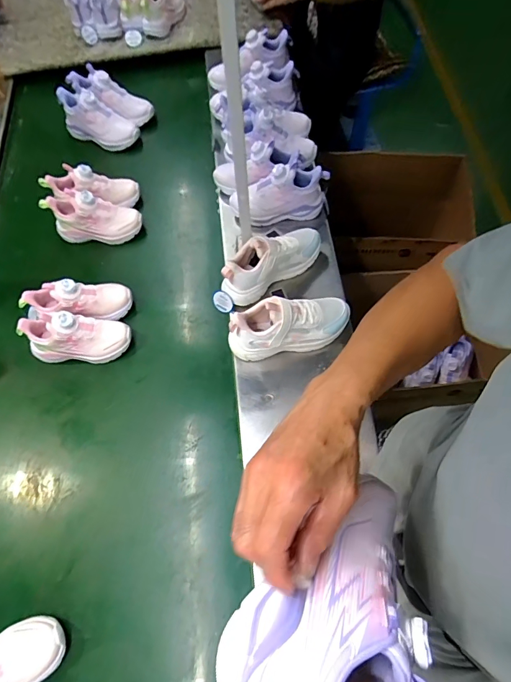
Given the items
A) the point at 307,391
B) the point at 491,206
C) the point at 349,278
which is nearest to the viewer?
the point at 307,391

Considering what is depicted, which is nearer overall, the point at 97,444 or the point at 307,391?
the point at 307,391

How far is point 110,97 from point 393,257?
2.956 ft

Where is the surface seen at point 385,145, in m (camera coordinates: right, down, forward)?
(0.592, -0.869, 1.906)

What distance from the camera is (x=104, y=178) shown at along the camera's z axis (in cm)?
97.2

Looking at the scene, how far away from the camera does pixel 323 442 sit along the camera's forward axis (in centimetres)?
25.8

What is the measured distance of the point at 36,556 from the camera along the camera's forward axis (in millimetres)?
623

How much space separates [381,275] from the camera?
1150 mm

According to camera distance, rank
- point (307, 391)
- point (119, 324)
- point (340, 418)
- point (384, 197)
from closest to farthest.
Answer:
point (340, 418)
point (307, 391)
point (119, 324)
point (384, 197)

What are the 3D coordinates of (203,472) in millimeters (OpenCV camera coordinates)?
(-95, 240, 673)

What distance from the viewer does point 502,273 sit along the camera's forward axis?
1.037 feet

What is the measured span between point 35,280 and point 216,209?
1.489 feet

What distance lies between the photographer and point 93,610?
0.586 m

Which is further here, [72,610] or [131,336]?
[131,336]

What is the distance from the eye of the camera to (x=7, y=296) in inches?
34.76

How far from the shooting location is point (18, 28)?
4.641 ft

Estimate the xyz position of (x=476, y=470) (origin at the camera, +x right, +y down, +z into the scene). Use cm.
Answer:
(18.8, 11.2, 31.8)

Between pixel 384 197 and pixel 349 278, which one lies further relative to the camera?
pixel 384 197

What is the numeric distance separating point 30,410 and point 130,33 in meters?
1.191

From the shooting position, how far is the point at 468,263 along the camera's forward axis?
0.347m

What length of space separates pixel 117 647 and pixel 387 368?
2.035ft

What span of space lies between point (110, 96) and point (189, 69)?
33.2 centimetres

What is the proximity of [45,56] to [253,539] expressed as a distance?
160.2 cm
